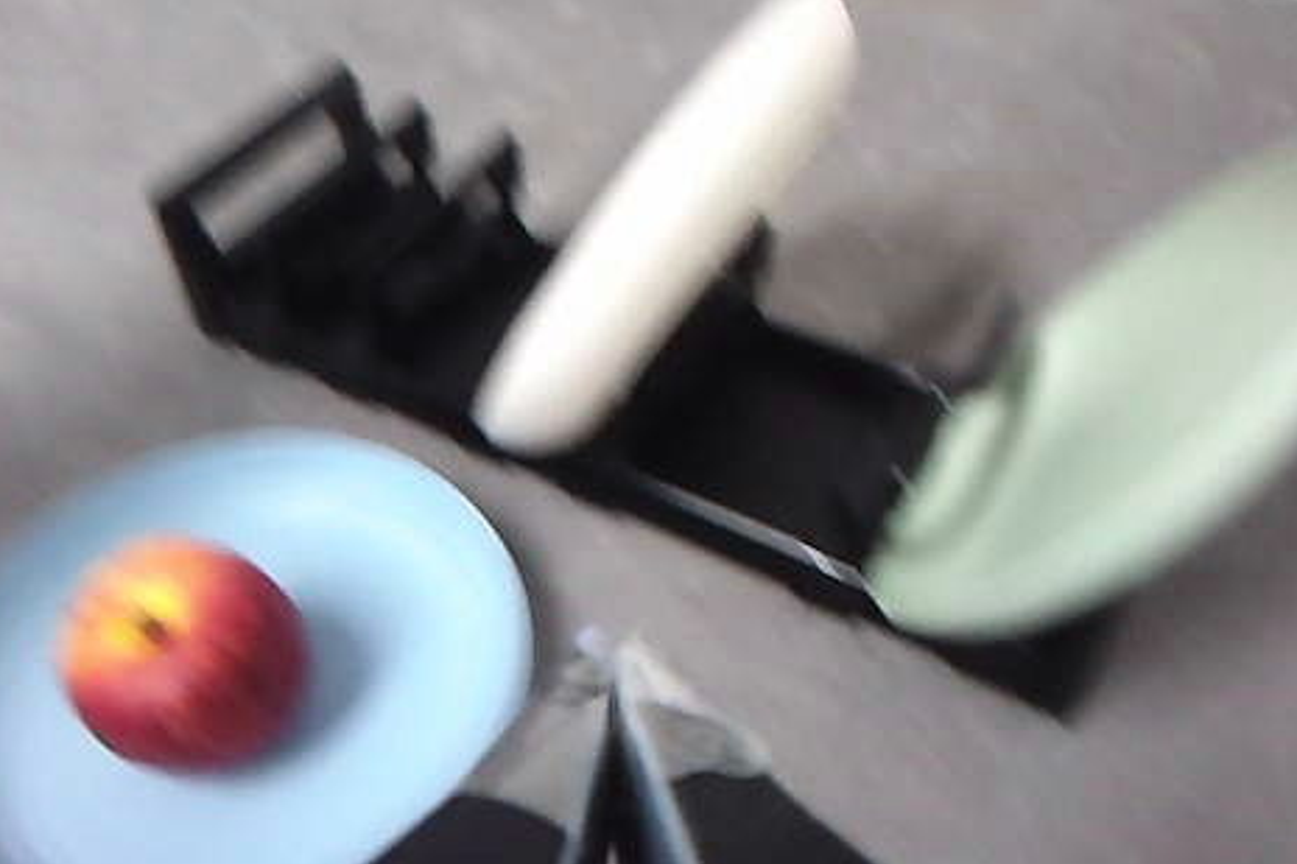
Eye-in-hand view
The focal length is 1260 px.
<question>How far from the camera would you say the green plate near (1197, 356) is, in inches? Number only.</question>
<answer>16.2</answer>
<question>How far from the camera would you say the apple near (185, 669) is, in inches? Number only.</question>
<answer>14.8</answer>
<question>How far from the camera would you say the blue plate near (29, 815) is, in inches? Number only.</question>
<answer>16.0</answer>
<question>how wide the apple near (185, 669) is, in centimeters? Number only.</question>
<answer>7.6</answer>
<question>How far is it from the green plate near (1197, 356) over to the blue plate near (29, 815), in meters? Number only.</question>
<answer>0.405</answer>
